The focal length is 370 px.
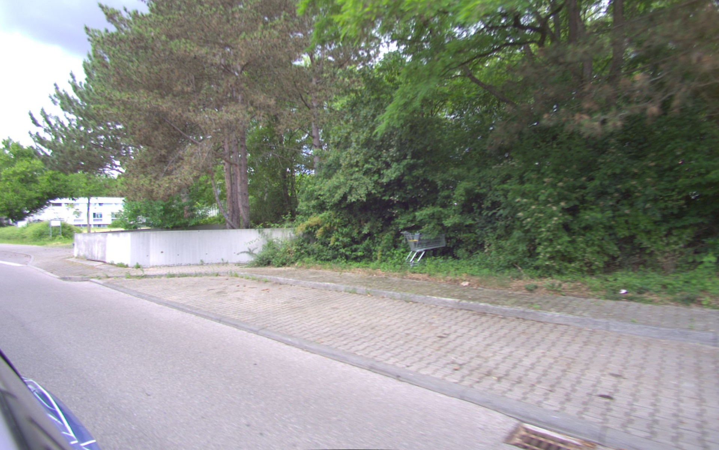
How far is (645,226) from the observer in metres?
6.60

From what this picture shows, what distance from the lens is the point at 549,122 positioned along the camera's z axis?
5.59 m

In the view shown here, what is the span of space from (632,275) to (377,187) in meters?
5.72

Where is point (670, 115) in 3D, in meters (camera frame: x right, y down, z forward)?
(5.53, -1.83, 6.53)

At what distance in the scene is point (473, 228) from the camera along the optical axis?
30.0 feet

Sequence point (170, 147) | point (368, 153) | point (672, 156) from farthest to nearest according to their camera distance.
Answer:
point (170, 147)
point (368, 153)
point (672, 156)

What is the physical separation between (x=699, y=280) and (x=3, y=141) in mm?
61702

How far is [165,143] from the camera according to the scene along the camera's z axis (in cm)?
1105

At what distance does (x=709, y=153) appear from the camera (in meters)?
5.89

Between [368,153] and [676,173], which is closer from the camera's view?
[676,173]

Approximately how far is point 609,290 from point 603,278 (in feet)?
2.21

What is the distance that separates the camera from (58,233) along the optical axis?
32.3 m

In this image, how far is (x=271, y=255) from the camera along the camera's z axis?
11.4 m

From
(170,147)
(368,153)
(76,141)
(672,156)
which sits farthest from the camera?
(76,141)

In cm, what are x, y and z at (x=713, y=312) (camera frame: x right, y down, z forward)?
(471, 112, 489)

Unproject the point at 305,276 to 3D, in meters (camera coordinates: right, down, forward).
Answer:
(-1.20, 1.26, 9.22)

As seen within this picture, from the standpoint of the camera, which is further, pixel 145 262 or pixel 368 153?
pixel 145 262

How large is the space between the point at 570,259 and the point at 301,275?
5890 mm

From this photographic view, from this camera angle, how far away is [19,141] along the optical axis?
152 feet

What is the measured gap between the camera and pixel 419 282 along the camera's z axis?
25.9ft

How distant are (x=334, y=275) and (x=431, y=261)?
239cm

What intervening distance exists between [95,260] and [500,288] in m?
14.4

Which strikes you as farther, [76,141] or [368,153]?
[76,141]
